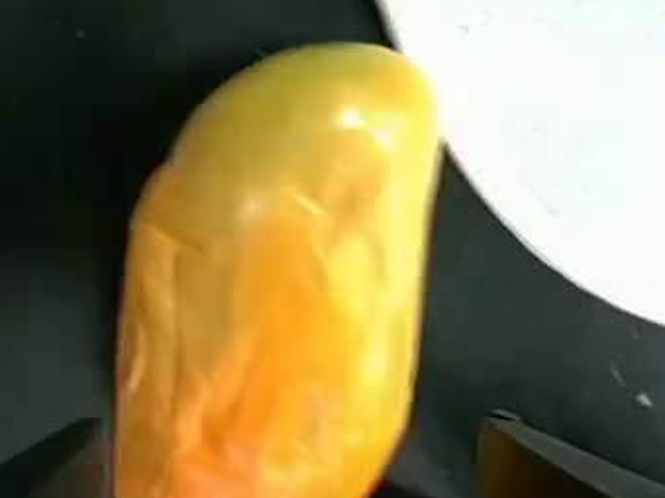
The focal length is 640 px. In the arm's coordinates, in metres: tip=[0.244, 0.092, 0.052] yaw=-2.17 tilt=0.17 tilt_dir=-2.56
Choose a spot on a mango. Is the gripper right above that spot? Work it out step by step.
Mango: at (279, 310)
Going straight down, the gripper lands at: (286, 403)
Gap right in the image: about -0.002 m
Gap up in the image: about 0.019 m
Image right, in the arm's axes = (cos(yaw), sin(yaw)) = (cos(-2.17), sin(-2.17)) = (-0.564, -0.826)
Image up, in the arm's axes = (-sin(yaw), cos(yaw)) = (0.826, -0.564)
Move = gap right * image right + gap up * image up = -0.002 * (-0.564, -0.826) + 0.019 * (0.826, -0.564) = (0.017, -0.009) m
New position = tip + move = (0.244, 0.092) + (0.017, -0.009) = (0.261, 0.083) m
Distance to move = sqrt(0.017^2 + (-0.009)^2) = 0.019 m
Lined up (within 0.02 m)? 0.019 < 0.02, so yes
